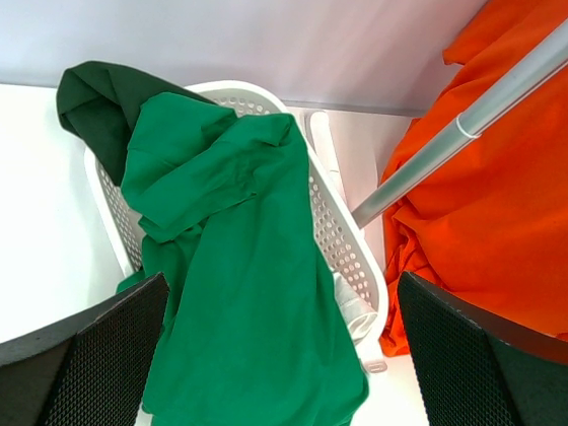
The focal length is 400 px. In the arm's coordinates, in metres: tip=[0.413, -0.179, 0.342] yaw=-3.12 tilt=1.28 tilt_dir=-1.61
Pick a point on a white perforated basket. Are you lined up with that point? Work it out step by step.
White perforated basket: at (339, 238)
Going straight down, the gripper lands at: (235, 348)
Gap right in the picture ~ 0.118 m
Gap up in the picture ~ 0.130 m
Picture right, in the arm's axes = (cos(yaw), sin(yaw)) = (cos(-3.12), sin(-3.12)) = (-1.000, -0.022)
Picture up, in the arm's axes = (-sin(yaw), cos(yaw)) = (0.022, -1.000)
Move = gap right * picture right + gap up * picture up = 0.118 * (-1.000, -0.022) + 0.130 * (0.022, -1.000) = (-0.115, -0.133) m
Target = tip + move = (0.413, -0.179) + (-0.115, -0.133) = (0.298, -0.312) m
Length of the move = sqrt((-0.115)**2 + (-0.133)**2) = 0.176 m
Lined up (within 0.02 m)? 0.176 >= 0.02, so no
